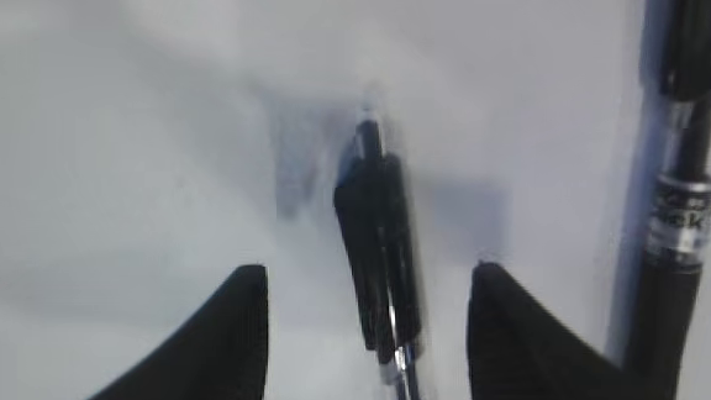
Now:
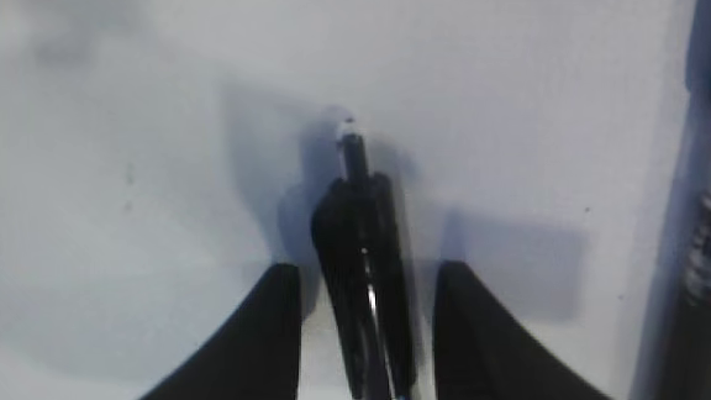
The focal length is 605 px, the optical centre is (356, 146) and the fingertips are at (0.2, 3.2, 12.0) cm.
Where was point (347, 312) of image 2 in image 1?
[361, 274]
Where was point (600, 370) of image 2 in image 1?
[580, 318]
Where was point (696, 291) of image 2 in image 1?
[655, 251]
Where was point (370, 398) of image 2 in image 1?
[382, 347]
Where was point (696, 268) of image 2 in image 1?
[654, 232]
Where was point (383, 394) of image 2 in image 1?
[390, 343]
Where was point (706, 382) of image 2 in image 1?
[668, 326]
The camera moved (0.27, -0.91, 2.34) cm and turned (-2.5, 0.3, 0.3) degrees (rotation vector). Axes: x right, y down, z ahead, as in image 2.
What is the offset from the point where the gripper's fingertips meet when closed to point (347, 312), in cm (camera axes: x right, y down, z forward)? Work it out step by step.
Same point in image 1: (361, 274)
Lens distortion: small
Corrected for the turn = (361, 274) rotated by (2.5, -0.3, -0.3) degrees = (358, 247)
Disparity in y = 247 - 312 = -65 px
Pixels from centre = 247 - 146 = 101 px
Depth = (focal length · move down - pixels from centre · move ahead) / disparity = (605 · (-0.91) - 101 · 2.34) / (-65) = (-550.55 - 236.34) / (-65) = -786.89 / (-65) = 12.1 cm
Right of the camera = (x - centre x) · depth / focal length = (347 - 356) · 12.1 / 605 = -0.2 cm
Down from the camera = (y - centre y) · depth / focal length = (312 - 146) · 12.1 / 605 = 3.3 cm
Offset = (right, down, depth) - fingertips = (-0.2, 3.3, 12.1) - (0.2, 3.2, 12.0) = (-0.4, 0.1, 0.1) cm
Would the fingertips close on that exact spot? yes
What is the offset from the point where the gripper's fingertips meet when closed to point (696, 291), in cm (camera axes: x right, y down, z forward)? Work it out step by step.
Same point in image 1: (655, 251)
Lens distortion: small
Corrected for the turn = (655, 251) rotated by (2.5, -0.3, -0.3) degrees = (650, 222)
Disparity in y = 222 - 291 = -69 px
Pixels from centre = 222 - 146 = 76 px
Depth = (focal length · move down - pixels from centre · move ahead) / disparity = (605 · (-0.91) - 76 · 2.34) / (-69) = (-550.55 - 177.84) / (-69) = -728.39 / (-69) = 10.6 cm
Right of the camera = (x - centre x) · depth / focal length = (696 - 356) · 10.6 / 605 = 6.0 cm
Down from the camera = (y - centre y) · depth / focal length = (291 - 146) · 10.6 / 605 = 2.5 cm
Offset = (right, down, depth) - fingertips = (6.0, 2.5, 10.6) - (0.2, 3.2, 12.0) = (5.8, -0.7, -1.4) cm
Would the fingertips close on that exact spot? no
